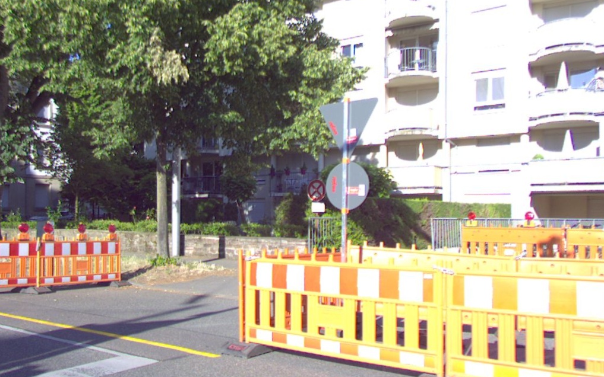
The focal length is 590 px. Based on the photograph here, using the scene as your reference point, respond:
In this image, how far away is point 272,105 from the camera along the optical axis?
43.2ft

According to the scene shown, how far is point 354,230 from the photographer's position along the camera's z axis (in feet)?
57.5

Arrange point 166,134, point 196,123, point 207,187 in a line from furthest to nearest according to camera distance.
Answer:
1. point 207,187
2. point 166,134
3. point 196,123

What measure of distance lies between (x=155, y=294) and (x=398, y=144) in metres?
20.8

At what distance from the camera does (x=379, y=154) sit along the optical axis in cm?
3075

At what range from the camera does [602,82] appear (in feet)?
86.0

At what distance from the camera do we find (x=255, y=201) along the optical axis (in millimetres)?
34824

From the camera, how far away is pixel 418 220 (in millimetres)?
20082

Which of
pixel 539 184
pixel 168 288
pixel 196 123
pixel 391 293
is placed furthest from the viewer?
pixel 539 184

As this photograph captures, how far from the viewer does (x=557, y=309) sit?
5.12 m

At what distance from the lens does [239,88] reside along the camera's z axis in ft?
46.9

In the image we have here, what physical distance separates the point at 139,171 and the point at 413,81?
58.3ft

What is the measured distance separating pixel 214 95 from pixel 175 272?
14.0 ft

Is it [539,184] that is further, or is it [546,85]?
[546,85]

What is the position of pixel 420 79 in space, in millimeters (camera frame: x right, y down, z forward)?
(5236, -4846, 28549)

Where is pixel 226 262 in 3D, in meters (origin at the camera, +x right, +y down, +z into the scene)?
(-2.19, 2.08, 17.02)

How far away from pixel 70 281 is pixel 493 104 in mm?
20832

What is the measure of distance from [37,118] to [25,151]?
1190mm

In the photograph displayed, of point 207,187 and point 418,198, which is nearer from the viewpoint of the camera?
point 418,198

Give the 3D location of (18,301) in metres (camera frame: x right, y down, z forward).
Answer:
(-5.23, 2.03, 10.23)

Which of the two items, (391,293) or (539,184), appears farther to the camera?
(539,184)

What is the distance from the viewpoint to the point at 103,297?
1112 cm

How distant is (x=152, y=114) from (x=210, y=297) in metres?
5.90
